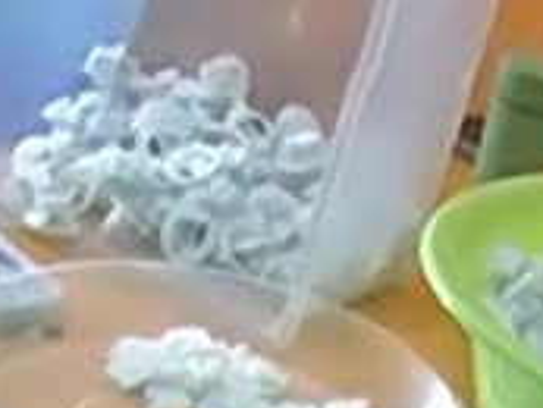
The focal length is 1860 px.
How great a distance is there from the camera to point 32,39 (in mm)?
1003

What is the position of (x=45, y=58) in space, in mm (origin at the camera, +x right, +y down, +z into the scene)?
(-123, -80, 1012)

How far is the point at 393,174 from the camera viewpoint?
895 millimetres

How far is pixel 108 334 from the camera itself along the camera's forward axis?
33.79 inches

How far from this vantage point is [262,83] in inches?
39.15

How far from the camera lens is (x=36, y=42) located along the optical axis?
1003 mm

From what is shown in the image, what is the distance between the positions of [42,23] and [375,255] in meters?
0.227

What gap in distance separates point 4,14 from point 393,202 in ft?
0.776

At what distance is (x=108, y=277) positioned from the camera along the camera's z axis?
0.867 metres

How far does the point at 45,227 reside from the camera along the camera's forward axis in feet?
3.080

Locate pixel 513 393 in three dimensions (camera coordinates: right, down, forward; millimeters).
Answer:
(96, 76, 771)

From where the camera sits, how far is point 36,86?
1017mm

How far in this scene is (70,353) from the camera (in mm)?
842

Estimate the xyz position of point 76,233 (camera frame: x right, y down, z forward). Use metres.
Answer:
(-0.098, 0.015, 0.941)

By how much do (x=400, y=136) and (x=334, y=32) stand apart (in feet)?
0.393
